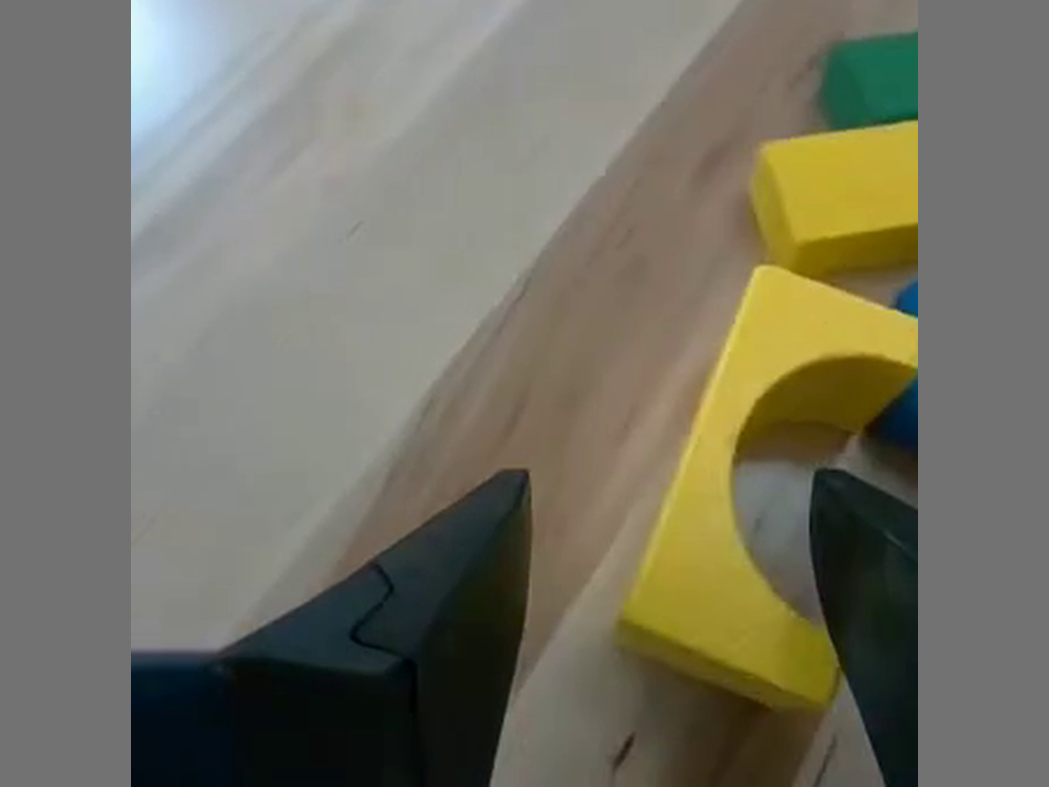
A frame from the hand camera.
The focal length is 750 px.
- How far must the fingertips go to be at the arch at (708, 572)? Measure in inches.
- 0.4 inches
